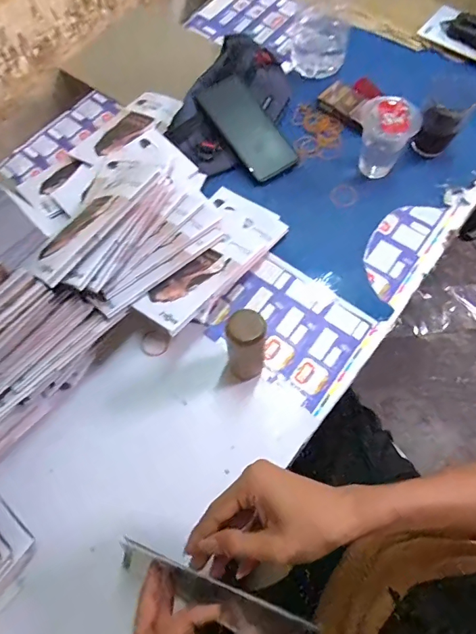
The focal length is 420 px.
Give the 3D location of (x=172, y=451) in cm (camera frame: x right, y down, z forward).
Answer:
(-7.3, 15.1, 47.2)

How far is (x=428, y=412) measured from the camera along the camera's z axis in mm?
1350

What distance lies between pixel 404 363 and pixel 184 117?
1.079 m

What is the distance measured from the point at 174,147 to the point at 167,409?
364mm

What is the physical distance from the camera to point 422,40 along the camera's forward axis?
27.77 inches

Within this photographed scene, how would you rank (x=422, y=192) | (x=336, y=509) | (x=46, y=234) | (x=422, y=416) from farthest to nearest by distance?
(x=422, y=416)
(x=422, y=192)
(x=46, y=234)
(x=336, y=509)

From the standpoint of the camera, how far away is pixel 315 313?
52.7 centimetres

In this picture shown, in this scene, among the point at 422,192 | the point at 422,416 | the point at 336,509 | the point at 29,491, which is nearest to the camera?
the point at 336,509

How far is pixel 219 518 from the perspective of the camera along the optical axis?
325 millimetres

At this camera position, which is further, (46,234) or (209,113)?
(209,113)

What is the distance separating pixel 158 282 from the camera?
48.9 cm

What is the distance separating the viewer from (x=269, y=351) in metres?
0.508

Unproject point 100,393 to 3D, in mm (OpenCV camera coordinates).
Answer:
(-164, 91, 500)

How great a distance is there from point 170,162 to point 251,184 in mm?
117

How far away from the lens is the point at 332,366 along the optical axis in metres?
0.496

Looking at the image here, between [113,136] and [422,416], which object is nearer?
[113,136]

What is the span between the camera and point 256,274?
0.551 meters

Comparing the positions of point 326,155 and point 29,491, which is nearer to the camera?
point 29,491

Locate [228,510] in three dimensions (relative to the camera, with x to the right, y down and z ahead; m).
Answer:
(-0.008, 0.149, 0.324)

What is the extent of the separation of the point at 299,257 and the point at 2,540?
0.458 metres

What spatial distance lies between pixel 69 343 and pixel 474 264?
1.396 meters

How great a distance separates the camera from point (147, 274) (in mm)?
491

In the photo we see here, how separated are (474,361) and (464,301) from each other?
0.190 m
